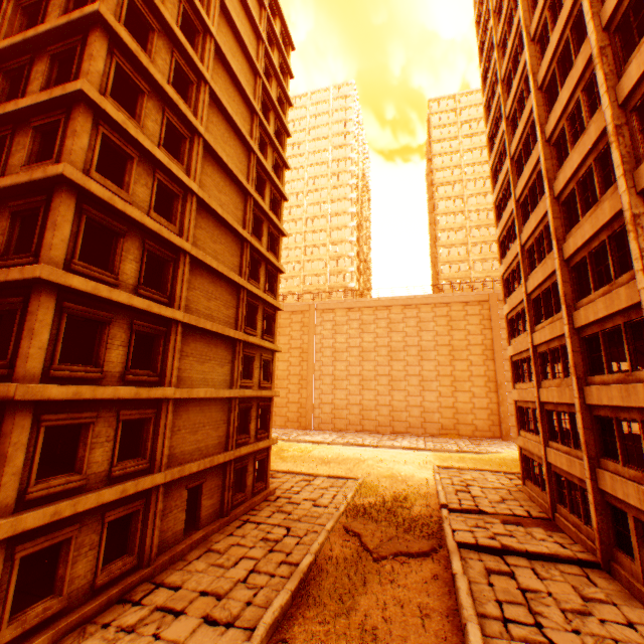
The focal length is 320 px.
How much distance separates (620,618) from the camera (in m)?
9.02

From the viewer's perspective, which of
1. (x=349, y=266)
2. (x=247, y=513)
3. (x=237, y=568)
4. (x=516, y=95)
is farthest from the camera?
(x=349, y=266)

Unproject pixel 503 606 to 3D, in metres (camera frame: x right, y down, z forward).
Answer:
(5.33, 8.34, 9.45)

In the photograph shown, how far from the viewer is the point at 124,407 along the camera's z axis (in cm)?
1105

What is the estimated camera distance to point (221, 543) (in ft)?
45.2

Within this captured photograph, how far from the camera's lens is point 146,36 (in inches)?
547

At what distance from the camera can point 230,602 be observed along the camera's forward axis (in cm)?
995

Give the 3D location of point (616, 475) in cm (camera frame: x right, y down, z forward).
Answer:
(1000, 522, 1095)

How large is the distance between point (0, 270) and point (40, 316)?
1913 mm

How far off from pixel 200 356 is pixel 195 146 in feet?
32.3

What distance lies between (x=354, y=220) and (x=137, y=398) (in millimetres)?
57120

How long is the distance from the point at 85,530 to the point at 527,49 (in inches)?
1089

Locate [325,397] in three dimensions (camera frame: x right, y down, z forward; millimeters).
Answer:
(503, 10860, 46031)

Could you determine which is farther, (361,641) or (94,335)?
(94,335)

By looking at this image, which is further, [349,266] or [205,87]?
[349,266]

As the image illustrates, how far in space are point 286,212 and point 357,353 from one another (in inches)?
1400

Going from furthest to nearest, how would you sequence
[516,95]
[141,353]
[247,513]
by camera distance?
[516,95] → [247,513] → [141,353]

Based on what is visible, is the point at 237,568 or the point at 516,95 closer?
the point at 237,568

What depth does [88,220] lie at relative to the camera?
10.1 m

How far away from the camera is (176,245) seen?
43.6ft

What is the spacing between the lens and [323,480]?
2423 cm

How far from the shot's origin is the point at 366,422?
1722 inches

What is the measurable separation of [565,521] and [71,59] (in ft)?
89.7
